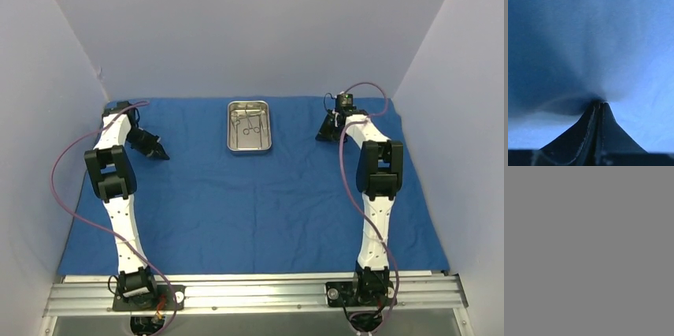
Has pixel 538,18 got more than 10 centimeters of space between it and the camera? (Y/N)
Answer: N
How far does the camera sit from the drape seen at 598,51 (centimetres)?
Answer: 10.1
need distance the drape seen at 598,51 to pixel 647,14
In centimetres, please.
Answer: 2.5
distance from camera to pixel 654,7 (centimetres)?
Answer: 8.6
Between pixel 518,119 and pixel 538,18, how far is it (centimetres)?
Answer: 7.5
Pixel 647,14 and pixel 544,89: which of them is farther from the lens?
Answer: pixel 544,89
